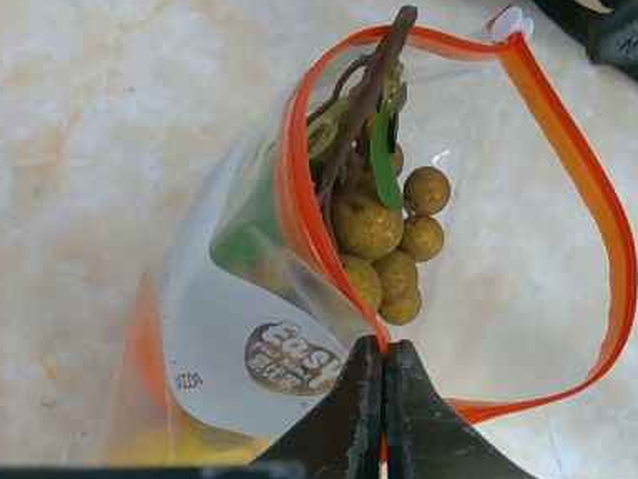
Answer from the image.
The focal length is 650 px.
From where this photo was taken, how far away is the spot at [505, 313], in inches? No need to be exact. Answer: 17
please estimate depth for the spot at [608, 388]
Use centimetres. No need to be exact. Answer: 43
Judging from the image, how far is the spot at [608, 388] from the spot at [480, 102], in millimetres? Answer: 226
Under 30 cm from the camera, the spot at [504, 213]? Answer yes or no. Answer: no
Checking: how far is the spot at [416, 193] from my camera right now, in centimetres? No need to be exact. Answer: 28
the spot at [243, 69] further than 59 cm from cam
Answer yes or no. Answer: no
